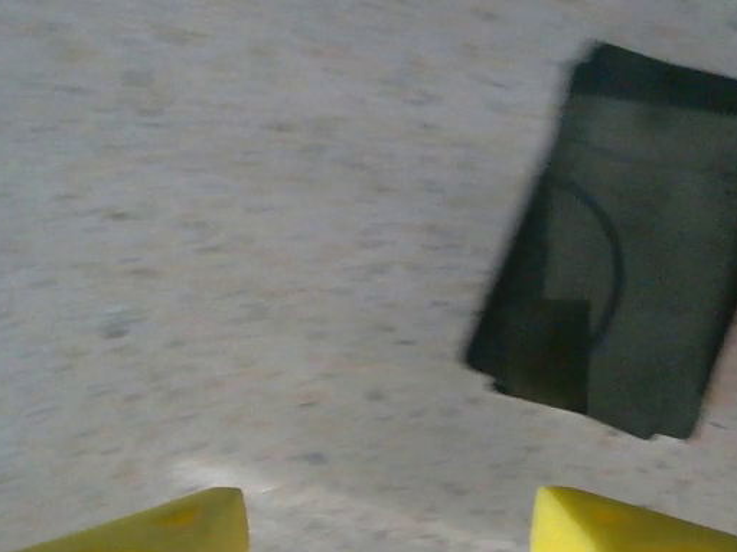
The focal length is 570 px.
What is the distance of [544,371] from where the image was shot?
14.6 centimetres

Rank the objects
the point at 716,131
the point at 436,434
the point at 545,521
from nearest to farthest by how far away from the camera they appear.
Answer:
the point at 545,521 < the point at 716,131 < the point at 436,434

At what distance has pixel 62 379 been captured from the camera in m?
0.176

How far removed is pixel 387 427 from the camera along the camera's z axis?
15.6 centimetres

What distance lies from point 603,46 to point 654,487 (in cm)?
11.2

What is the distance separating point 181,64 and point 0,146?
0.063m

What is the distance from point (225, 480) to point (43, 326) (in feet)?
0.243

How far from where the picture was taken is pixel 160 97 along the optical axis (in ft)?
0.523

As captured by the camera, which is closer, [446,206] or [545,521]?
[545,521]

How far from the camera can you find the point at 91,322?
0.172 metres

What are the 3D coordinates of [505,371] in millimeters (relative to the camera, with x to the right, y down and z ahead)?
(36, 25, 148)

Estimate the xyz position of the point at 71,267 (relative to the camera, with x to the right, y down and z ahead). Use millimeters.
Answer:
(-89, -3, 171)

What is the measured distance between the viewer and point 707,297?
0.446ft

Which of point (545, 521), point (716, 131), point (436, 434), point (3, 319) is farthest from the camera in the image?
point (3, 319)

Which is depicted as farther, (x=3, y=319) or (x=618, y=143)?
(x=3, y=319)

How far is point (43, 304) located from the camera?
0.573 feet

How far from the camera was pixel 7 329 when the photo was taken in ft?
0.585

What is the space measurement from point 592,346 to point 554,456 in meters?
0.032

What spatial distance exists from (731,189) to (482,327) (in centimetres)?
6.8

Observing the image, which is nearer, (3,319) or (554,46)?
(554,46)

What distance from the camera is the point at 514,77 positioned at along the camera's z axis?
140mm

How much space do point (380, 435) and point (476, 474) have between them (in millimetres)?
29

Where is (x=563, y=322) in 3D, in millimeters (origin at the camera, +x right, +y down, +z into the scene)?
(50, 12, 144)
